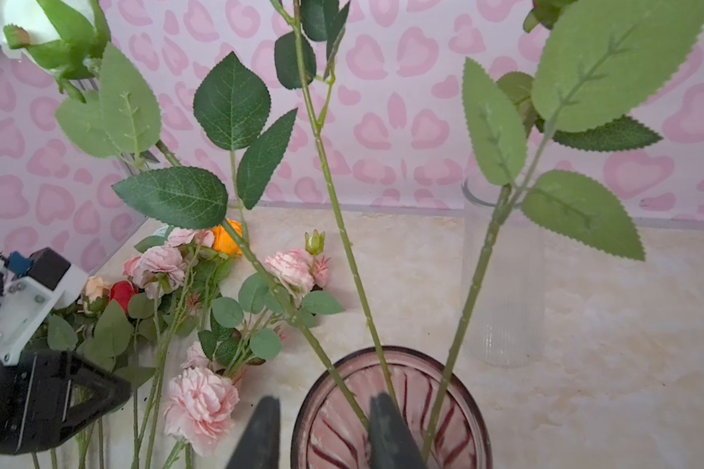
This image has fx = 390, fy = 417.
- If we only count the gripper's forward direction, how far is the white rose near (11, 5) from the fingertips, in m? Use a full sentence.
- The along-axis distance from the fingertips to the white rose near (11, 5) works out to 0.142 m.
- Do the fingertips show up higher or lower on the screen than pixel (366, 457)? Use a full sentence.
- In the image, the fingertips appear higher than pixel (366, 457).
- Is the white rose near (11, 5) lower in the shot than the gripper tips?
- No.
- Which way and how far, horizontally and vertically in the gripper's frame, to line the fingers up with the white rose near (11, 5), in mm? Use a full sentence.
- To line the gripper up with the white rose near (11, 5) in its own frame, it should move 143 mm left and 79 mm up.
